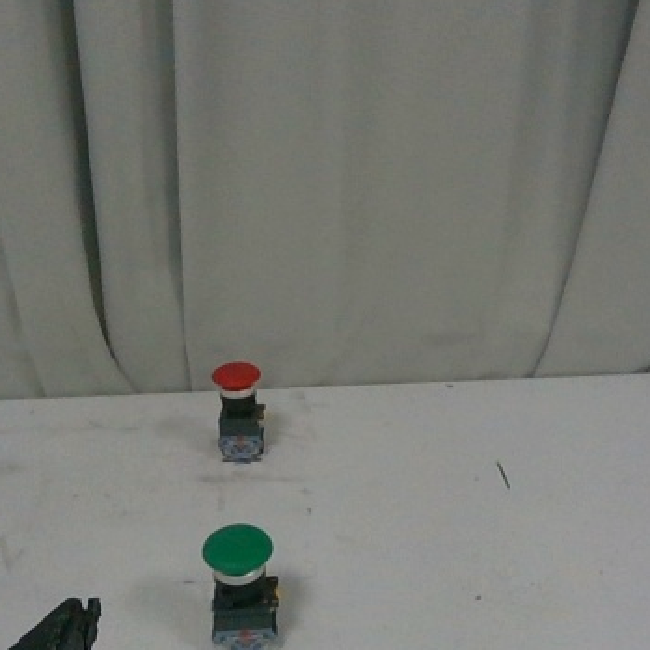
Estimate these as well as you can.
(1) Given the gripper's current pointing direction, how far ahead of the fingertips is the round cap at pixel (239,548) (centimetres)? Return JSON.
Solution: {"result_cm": 24.1}
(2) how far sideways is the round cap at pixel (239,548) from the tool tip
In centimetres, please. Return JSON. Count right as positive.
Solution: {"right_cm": -4.4}
